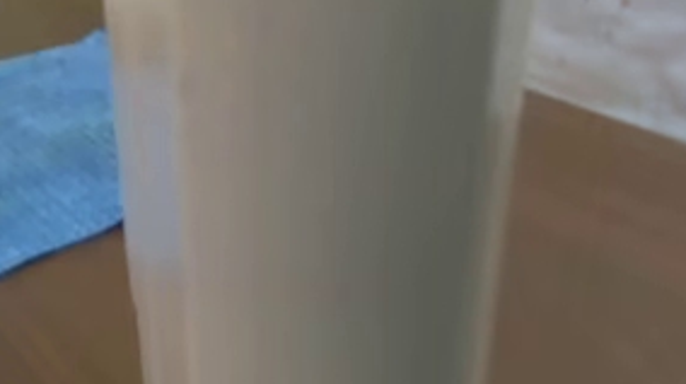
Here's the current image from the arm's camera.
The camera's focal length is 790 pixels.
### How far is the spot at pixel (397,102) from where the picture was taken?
I'd estimate 1.9 inches.

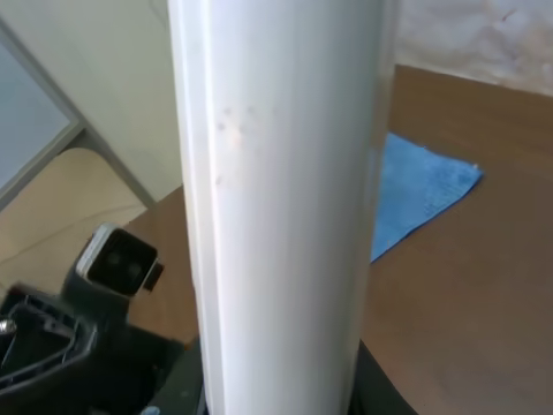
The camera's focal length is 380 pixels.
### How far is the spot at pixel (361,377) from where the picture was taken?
I'd estimate 2.6 inches.

